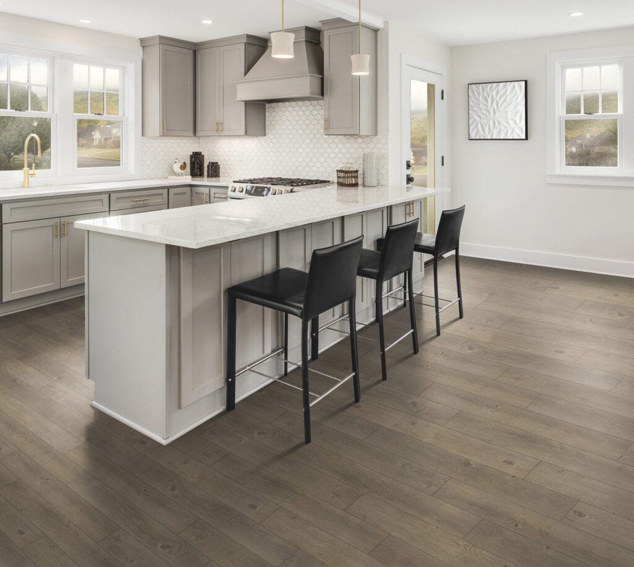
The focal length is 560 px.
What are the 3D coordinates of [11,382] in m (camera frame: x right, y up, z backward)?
(-1.72, -0.55, -3.13)

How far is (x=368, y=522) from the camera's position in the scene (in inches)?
78.9

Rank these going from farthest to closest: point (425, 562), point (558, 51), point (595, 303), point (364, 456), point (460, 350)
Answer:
1. point (558, 51)
2. point (595, 303)
3. point (460, 350)
4. point (364, 456)
5. point (425, 562)

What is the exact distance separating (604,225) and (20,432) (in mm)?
5463

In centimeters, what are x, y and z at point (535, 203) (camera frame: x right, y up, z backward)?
(237, 86, -605)

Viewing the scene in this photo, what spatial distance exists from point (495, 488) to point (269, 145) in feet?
15.8

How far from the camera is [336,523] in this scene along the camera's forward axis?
1998 mm

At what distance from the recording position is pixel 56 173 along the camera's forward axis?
5.36 meters

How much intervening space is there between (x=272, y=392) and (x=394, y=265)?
1056 millimetres

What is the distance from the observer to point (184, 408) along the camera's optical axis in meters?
2.63

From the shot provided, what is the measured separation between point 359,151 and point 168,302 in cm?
353

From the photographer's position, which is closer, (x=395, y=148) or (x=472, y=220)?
(x=395, y=148)

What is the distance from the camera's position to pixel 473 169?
638 cm

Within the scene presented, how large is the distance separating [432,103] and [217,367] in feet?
14.2

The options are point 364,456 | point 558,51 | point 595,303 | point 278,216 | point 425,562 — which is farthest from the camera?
point 558,51

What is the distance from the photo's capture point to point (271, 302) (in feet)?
8.56

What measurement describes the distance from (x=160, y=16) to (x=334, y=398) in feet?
12.5

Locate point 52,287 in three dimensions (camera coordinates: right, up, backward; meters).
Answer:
(-2.22, -0.03, -4.69)

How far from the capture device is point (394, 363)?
3439mm

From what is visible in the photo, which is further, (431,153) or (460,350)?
(431,153)

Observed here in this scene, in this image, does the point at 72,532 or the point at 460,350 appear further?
the point at 460,350

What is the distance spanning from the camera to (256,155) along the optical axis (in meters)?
6.35

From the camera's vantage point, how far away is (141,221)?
9.04 feet
